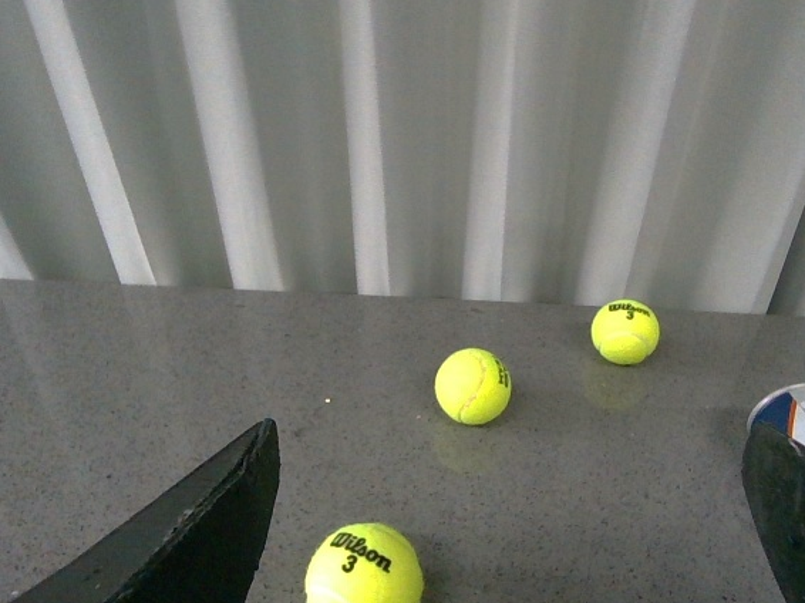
1. Is the statement 'the ball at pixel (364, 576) is to the left of the gripper, as the camera sees it' false or true?
True.
2. If horizontal pixel positions are counted from the image's right edge, is the ball's value larger or smaller than the gripper's?
Larger.
